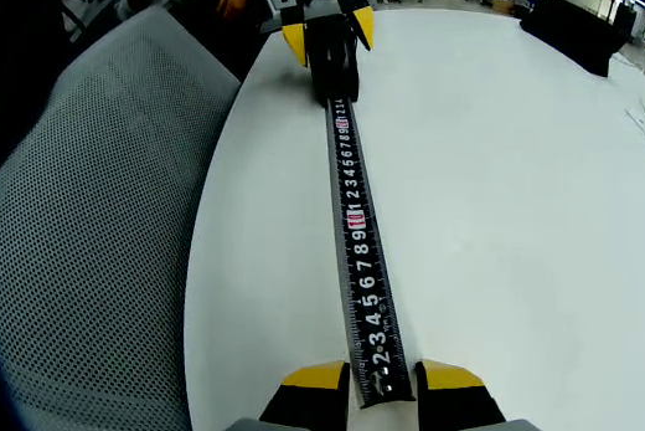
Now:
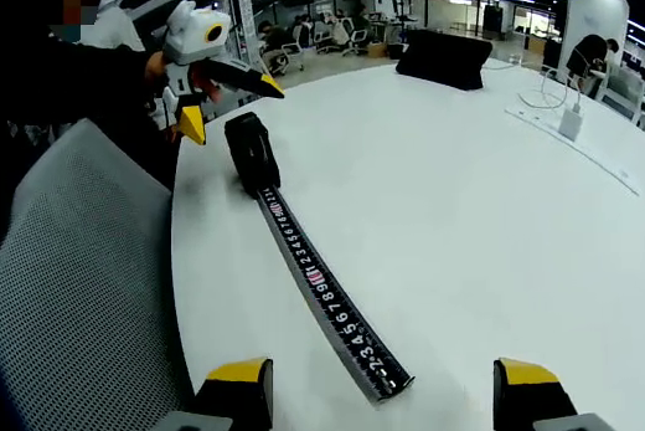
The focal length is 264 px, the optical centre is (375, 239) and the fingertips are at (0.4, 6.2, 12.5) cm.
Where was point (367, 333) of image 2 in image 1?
[388, 315]
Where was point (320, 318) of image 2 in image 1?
[342, 274]
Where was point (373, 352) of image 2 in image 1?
[385, 341]
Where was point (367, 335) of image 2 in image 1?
[386, 318]
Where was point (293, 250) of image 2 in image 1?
[343, 177]
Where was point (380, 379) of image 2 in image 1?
[377, 379]
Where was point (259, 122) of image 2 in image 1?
[351, 28]
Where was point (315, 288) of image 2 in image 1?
[350, 234]
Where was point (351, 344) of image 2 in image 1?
[363, 322]
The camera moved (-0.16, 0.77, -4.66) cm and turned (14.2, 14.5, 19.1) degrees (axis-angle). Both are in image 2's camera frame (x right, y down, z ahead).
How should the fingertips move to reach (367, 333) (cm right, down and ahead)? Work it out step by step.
In image 1: (388, 315)
Lens distortion: small
Without the rotation = (388, 315) rotated by (-14.2, -14.5, -19.1) degrees = (358, 395)
Parallax in y = 395 − 333 = 62 px
Pixels from centre = 395 − 239 = 156 px
Depth = (focal length × move down − pixels from centre × move ahead) ÷ parallax = (264 × 0.77 − 156 × (-4.66)) ÷ 62 = (203.28 − (-726.96)) ÷ 62 = 930.24 ÷ 62 = 15.0 cm
Right of the camera ≈ -0.4 cm
Down from the camera ≈ 5.6 cm
Offset = (right, down, depth) − fingertips = (-0.4, 5.6, 15.0) − (0.4, 6.2, 12.5) = (-0.8, -0.6, 2.5) cm
Would the fingertips close on that exact spot? no
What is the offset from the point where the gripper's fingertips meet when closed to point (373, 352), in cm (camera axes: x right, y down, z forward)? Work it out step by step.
In image 1: (385, 341)
Lens distortion: small
Without the rotation = (385, 341) rotated by (-14.2, -14.5, -19.1) degrees = (365, 427)
Parallax in y = 427 − 352 = 75 px
Pixels from centre = 427 − 239 = 188 px
Depth = (focal length × move down − pixels from centre × move ahead) ÷ parallax = (264 × 0.77 − 188 × (-4.66)) ÷ 75 = (203.28 − (-876.08)) ÷ 75 = 1079.36 ÷ 75 = 14.4 cm
Right of the camera ≈ -0.1 cm
Down from the camera ≈ 6.6 cm
Offset = (right, down, depth) − fingertips = (-0.1, 6.6, 14.4) − (0.4, 6.2, 12.5) = (-0.5, 0.4, 1.9) cm
Would the fingertips close on that exact spot? no
